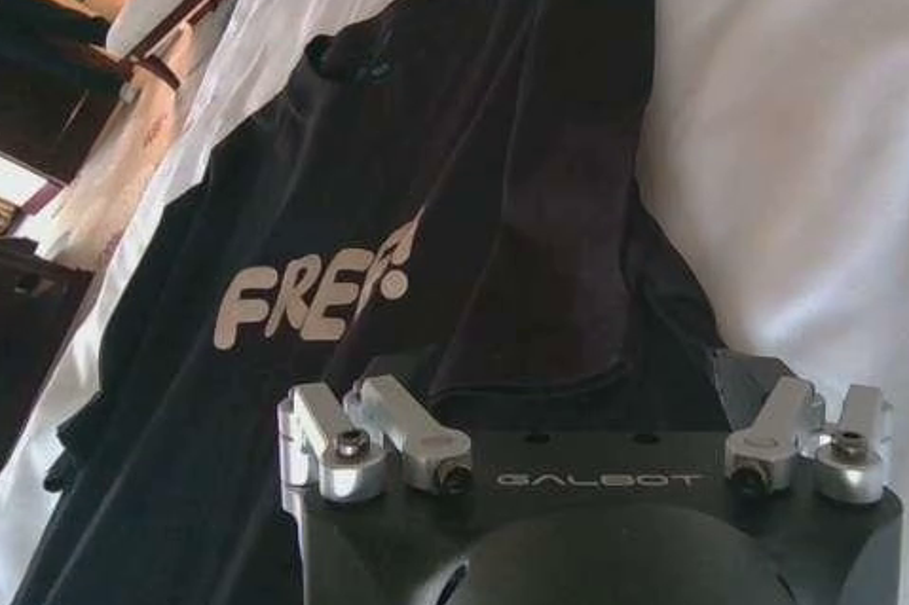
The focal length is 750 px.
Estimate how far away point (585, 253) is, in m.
0.275
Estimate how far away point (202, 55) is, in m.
3.658
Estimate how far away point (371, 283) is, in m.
0.367
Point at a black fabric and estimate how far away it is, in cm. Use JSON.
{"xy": [25, 29], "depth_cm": 427.5}
